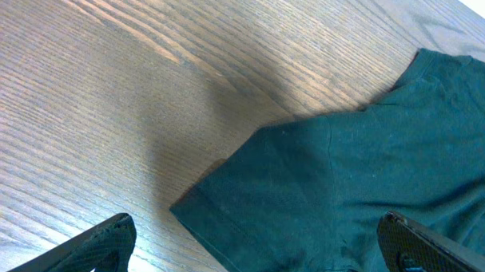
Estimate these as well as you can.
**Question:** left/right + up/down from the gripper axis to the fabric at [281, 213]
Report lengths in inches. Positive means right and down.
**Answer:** [0.9, 4.0]

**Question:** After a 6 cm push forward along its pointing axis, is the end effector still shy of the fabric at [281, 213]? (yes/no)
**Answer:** Yes

